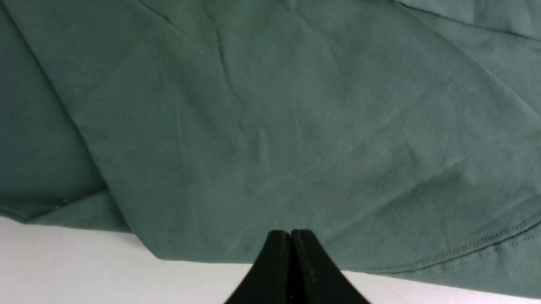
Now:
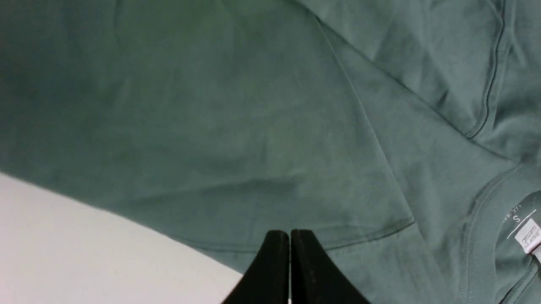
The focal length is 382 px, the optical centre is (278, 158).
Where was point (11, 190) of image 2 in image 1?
[139, 266]
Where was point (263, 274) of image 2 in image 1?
on the gripper
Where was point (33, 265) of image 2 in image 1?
out of view
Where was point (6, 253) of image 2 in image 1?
out of view
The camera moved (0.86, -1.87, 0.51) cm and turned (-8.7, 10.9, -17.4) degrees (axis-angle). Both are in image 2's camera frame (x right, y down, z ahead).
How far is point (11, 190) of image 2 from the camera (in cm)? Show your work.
Same point in image 1: (139, 266)
Lens distortion: small
Without the rotation = (139, 266) rotated by (8.7, -10.9, 17.4) degrees = (35, 153)
Parallax in y = 153 - 190 = -37 px
Pixels from centre = 153 - 158 = -5 px
Depth = (focal length * move down - pixels from centre * move ahead) / parallax = (382 * (-1.87) - (-5) * 0.51) / (-37) = (-714.34 - (-2.55)) / (-37) = -711.79 / (-37) = 19.2 cm
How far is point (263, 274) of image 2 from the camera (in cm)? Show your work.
Same point in image 1: it moves with the camera, so can't triangulate
Estimated depth: about 8.8 cm
